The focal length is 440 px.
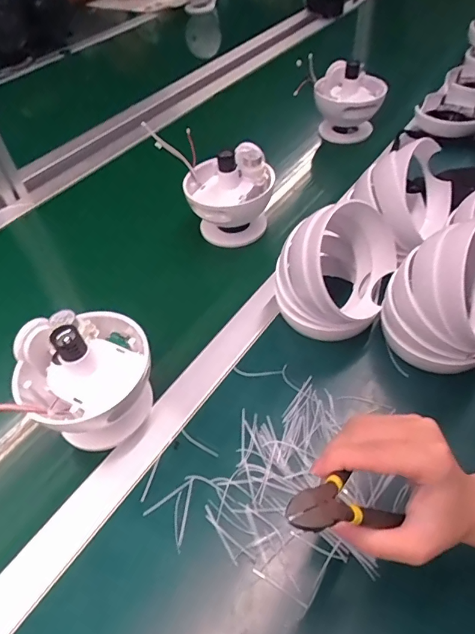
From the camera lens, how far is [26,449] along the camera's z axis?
42.7cm

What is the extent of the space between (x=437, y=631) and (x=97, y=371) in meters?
0.325

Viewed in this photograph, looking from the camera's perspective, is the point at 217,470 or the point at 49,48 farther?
the point at 49,48

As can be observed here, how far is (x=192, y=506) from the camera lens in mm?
368

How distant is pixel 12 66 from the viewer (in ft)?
3.767

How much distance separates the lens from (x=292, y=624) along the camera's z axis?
0.311 m

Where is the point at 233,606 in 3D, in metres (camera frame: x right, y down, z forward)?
(-0.003, 0.211, 0.321)

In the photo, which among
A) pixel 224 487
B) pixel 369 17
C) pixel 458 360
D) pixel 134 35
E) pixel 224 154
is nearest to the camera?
pixel 224 487

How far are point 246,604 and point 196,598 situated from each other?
38mm

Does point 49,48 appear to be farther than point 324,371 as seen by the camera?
Yes

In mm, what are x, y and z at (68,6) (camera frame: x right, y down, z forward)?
(-467, -859, 1216)

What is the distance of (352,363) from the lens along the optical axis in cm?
46.8

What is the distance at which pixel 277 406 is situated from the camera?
427 millimetres

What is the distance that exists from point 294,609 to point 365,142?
0.737 m

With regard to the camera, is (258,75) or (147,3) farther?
(147,3)

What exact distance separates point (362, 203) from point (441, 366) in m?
0.177

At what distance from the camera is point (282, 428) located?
411mm

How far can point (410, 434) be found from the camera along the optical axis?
26.5 centimetres

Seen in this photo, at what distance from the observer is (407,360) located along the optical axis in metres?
0.451

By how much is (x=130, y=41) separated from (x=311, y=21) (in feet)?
2.456

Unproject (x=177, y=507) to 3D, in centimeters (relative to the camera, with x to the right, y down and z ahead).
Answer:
(-5.1, 16.0, 37.0)

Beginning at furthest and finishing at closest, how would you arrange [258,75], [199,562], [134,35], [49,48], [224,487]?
[134,35] → [49,48] → [258,75] → [224,487] → [199,562]

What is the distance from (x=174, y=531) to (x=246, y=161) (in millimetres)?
435
